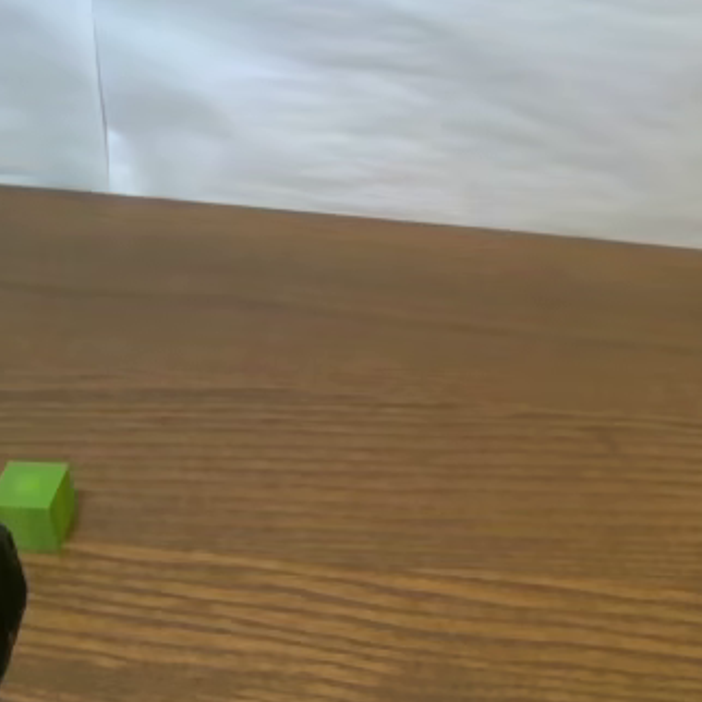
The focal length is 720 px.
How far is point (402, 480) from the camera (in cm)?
36.4
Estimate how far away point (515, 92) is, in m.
0.578
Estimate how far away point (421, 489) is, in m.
0.359
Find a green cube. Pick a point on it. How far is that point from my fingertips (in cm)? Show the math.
Where the fingertips would meet: pixel (369, 567), depth ≈ 9.9 cm
Green cube: pixel (29, 504), depth ≈ 29.7 cm
Ahead = object depth − fingertip depth = 29.7 − 9.9 = 19.8 cm
Right of the fingertips ≈ -14.1 cm
Down from the fingertips ≈ 3.5 cm
Straight-line distance = √(ahead² + right² + down²) = √(19.8² + (-14.1)² + 3.5²) = 24.6 cm
